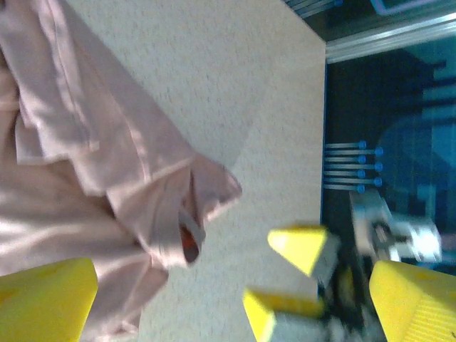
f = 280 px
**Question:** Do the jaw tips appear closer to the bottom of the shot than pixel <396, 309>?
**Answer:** No.

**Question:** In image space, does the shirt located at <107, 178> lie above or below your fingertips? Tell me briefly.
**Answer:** In the camera image, the shirt located at <107, 178> is above the fingertips.

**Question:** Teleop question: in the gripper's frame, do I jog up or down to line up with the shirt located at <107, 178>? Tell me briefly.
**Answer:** The gripper should go down.

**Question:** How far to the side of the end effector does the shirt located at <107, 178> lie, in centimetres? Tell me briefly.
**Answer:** Something like 10.7 centimetres left.

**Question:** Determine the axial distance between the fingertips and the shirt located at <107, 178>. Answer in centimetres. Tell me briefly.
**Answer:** About 13.8 centimetres.

